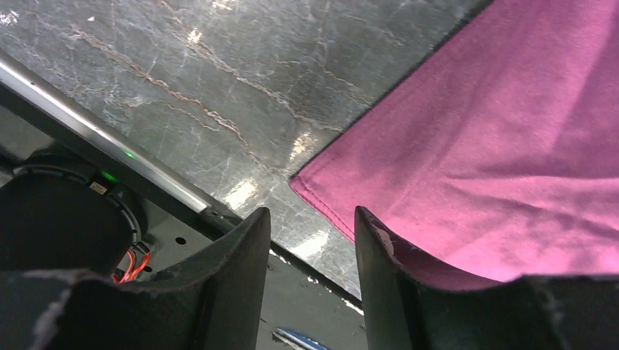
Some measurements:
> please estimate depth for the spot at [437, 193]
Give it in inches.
Close to 6.5 in.
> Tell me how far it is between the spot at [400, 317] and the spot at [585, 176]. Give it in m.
About 0.145 m apart.
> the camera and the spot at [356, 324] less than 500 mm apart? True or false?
True
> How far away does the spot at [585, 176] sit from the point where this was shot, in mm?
Around 154 mm.
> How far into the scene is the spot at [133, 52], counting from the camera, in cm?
I'd estimate 13.0 cm.
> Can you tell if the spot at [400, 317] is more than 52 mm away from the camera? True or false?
True
